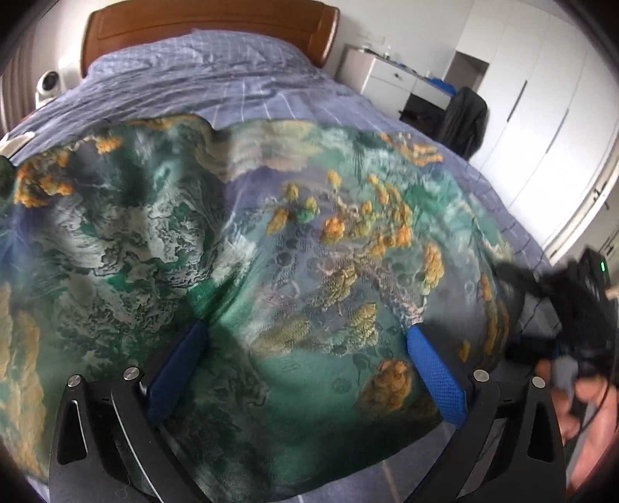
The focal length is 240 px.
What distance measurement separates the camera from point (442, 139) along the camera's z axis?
1.421 m

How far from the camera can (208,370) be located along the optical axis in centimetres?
8.4

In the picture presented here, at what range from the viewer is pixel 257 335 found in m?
0.091

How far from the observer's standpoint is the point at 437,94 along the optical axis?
1.352 m

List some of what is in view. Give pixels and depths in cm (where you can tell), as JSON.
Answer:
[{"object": "white bedside cabinet", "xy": [387, 77], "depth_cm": 121.9}, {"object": "small white fan", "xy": [48, 83]}, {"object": "blue checked cover", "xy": [201, 73], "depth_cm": 60.8}, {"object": "large green garment", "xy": [270, 271], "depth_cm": 10.4}, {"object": "dark chair", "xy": [464, 115], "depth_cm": 127.2}, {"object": "wooden headboard", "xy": [209, 23]}]

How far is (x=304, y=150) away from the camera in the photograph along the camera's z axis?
6.32 inches

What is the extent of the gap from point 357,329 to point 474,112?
2049mm

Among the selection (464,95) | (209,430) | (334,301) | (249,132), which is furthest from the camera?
(464,95)

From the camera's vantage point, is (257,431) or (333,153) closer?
(257,431)

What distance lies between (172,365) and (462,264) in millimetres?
164

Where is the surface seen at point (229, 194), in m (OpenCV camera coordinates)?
(-0.041, -0.033, 0.120)

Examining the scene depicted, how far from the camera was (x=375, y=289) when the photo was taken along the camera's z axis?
0.111 meters

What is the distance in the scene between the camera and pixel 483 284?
12.2 cm

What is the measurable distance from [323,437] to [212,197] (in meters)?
0.122

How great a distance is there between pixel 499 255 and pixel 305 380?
0.536ft

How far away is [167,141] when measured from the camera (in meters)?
0.123

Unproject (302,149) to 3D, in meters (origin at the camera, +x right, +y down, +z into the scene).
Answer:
(-0.003, -0.077, 0.161)

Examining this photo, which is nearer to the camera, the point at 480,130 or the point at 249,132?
the point at 249,132
